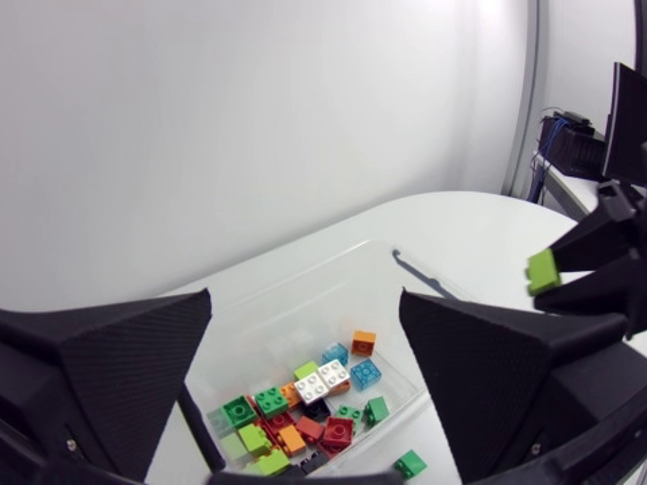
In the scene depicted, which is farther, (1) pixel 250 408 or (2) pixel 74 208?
(2) pixel 74 208

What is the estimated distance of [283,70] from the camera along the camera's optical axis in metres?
0.468

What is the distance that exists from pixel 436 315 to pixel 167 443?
406 millimetres

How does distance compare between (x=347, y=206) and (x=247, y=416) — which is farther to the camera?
(x=347, y=206)

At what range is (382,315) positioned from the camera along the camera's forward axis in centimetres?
46.9

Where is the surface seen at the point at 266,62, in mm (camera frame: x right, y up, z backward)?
(-93, 301, -442)

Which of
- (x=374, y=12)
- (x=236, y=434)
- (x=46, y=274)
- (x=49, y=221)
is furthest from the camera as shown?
(x=374, y=12)

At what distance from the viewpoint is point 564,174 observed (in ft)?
3.252

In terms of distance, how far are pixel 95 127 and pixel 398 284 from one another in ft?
1.564

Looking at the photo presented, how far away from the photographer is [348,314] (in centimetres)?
40.3

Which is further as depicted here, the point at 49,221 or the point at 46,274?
the point at 46,274

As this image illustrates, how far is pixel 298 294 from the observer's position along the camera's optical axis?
330mm

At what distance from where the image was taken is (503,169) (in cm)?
129.1

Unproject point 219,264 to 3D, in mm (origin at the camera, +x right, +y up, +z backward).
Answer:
(-210, -47, -592)

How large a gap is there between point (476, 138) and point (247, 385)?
1080mm

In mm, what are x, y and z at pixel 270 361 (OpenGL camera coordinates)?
(-63, -146, -349)

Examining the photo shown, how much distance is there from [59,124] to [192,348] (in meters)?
0.434

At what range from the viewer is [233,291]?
0.539 m

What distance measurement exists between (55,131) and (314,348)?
483 millimetres

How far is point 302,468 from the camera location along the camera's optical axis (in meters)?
0.267

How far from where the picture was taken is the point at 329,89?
54.1cm

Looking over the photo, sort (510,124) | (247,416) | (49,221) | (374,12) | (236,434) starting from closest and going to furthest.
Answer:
(236,434), (247,416), (49,221), (374,12), (510,124)

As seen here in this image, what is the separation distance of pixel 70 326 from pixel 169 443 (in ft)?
1.288
